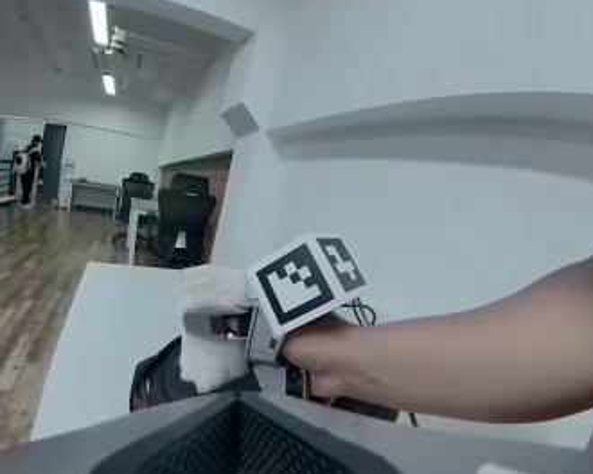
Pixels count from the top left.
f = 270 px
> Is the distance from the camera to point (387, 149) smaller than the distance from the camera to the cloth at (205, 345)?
No
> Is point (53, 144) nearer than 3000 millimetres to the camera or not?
No
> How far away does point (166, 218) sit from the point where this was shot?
About 217.8 centimetres
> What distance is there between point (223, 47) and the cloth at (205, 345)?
About 384.7 centimetres
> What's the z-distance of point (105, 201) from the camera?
About 490.1 centimetres
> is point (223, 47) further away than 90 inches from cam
Yes
